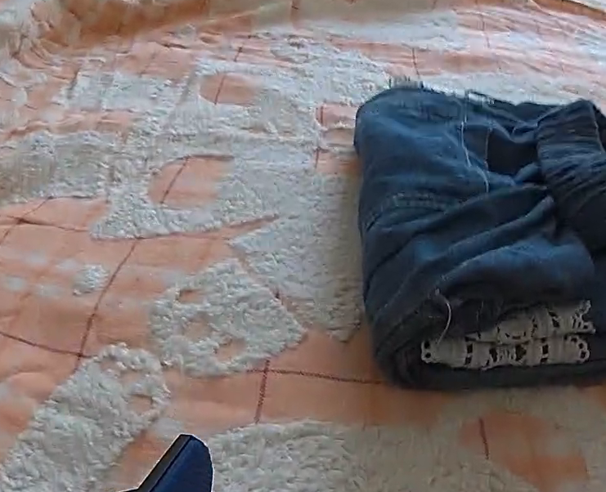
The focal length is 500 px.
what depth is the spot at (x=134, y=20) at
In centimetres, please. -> 48.6 centimetres
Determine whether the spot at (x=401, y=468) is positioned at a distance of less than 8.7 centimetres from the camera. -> no
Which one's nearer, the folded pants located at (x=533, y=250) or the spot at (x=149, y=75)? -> the folded pants located at (x=533, y=250)
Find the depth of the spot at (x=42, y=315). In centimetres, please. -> 20.3 centimetres
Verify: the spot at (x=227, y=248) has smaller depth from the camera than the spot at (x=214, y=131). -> yes
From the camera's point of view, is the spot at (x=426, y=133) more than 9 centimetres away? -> yes
